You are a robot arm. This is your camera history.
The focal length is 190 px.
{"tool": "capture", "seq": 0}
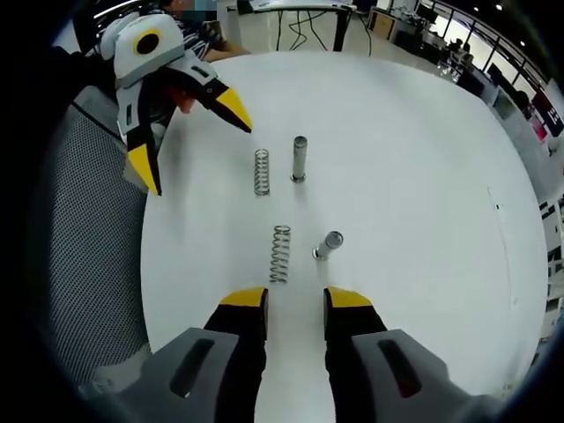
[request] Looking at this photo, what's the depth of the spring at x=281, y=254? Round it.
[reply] 7 in.
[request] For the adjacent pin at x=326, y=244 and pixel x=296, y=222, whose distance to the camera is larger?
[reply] Pixel x=296, y=222.
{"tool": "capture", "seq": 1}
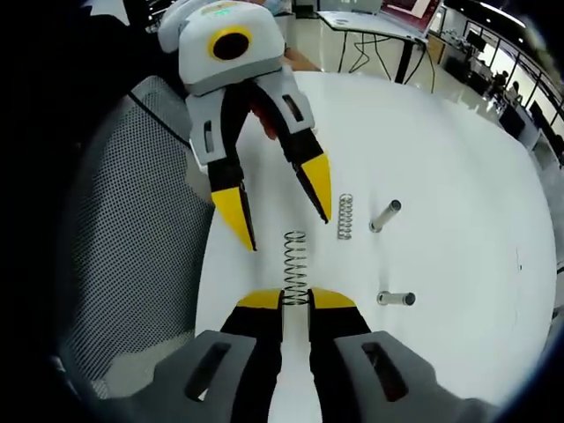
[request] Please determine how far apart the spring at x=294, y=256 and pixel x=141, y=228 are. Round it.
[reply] 7 in.
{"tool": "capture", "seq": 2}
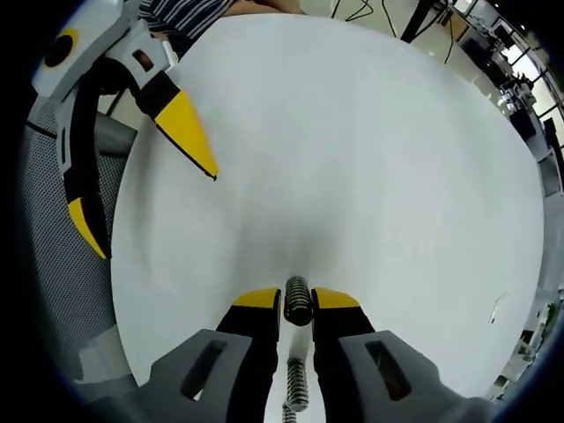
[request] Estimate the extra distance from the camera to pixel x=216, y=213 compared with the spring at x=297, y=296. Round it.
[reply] 2 in.
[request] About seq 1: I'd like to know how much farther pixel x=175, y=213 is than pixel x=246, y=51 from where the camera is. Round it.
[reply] 5 in.
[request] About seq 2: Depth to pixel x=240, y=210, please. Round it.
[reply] 6 in.
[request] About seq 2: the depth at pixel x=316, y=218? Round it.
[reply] 6 in.
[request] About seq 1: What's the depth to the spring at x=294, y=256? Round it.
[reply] 8 in.
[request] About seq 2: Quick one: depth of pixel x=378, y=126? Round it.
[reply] 6 in.
